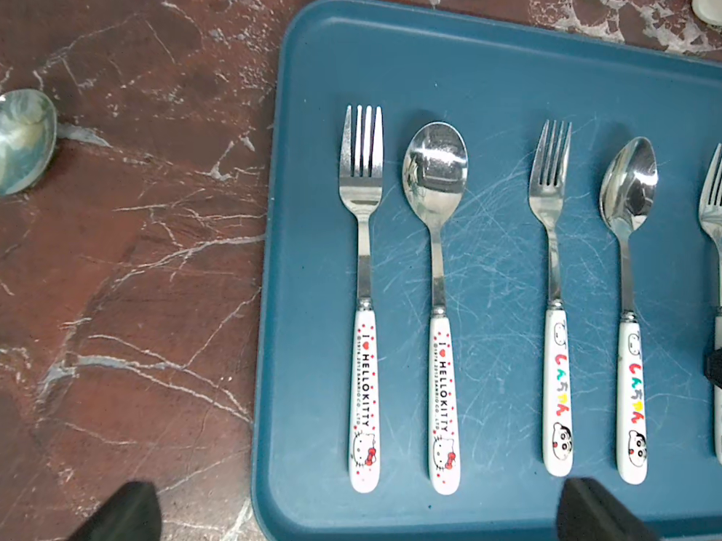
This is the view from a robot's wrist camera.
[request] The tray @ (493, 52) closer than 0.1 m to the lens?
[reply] No
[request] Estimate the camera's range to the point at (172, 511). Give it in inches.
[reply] Roughly 9.5 in
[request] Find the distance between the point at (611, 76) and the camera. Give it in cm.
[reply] Roughly 30.0 cm
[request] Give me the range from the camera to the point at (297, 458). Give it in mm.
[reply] Roughly 251 mm
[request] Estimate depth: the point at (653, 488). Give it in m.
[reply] Roughly 0.297 m
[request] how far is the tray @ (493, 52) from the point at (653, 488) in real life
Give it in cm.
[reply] Roughly 25.6 cm
